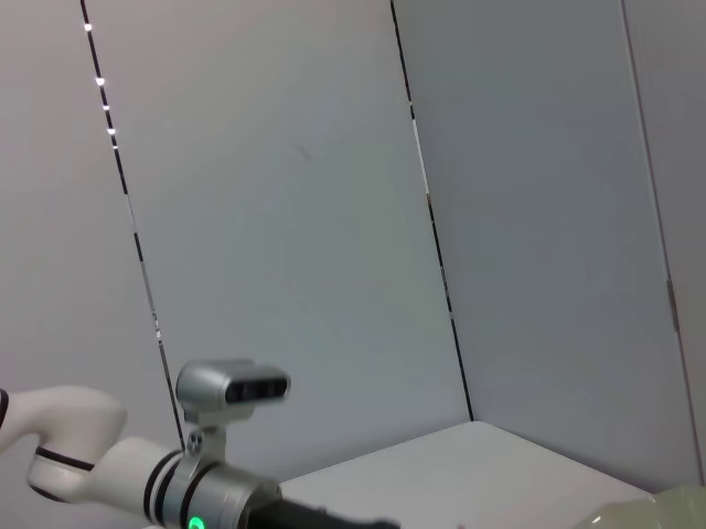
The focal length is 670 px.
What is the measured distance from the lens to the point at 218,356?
2.847 feet

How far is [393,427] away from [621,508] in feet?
1.507

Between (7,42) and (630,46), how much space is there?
0.675 meters

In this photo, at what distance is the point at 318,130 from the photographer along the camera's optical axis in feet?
2.986

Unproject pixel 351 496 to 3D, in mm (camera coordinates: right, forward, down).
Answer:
(-11, 791, 272)

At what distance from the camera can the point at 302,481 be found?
0.869 metres

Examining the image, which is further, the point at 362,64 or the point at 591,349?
the point at 362,64

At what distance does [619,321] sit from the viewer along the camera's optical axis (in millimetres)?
672

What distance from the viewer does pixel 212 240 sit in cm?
86.3

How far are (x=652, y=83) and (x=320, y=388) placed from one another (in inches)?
22.09

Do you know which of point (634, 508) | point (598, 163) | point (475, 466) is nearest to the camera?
point (634, 508)

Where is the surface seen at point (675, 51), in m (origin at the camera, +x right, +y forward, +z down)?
(0.256, 0.548, -0.175)

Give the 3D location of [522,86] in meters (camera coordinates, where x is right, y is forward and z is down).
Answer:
(0.177, 0.733, -0.196)

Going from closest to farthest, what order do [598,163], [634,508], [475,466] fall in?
[634,508] < [598,163] < [475,466]

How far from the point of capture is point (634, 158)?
0.611 metres

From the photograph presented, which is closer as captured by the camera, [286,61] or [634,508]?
[634,508]

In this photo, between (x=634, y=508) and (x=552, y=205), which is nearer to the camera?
(x=634, y=508)

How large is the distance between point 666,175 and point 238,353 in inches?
21.71

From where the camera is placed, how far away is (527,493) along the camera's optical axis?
0.713 metres

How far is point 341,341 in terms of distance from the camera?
0.927 metres

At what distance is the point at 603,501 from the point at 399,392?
1.148 feet

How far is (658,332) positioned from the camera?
0.631 meters

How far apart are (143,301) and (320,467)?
0.326 m
